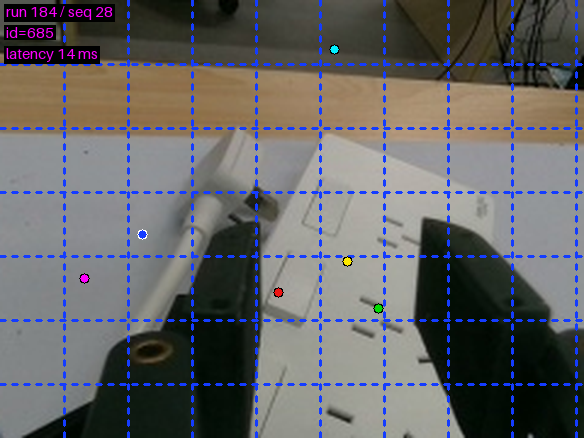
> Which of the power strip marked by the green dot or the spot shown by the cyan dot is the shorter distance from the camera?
The power strip marked by the green dot
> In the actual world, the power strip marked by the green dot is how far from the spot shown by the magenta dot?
About 10.7 centimetres
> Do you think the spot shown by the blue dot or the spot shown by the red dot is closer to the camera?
The spot shown by the red dot
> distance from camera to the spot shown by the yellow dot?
About 19.6 centimetres
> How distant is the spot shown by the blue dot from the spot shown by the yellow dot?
About 8.3 centimetres
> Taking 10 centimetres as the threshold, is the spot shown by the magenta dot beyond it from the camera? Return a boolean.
True
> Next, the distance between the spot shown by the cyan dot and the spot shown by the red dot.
About 166.4 centimetres
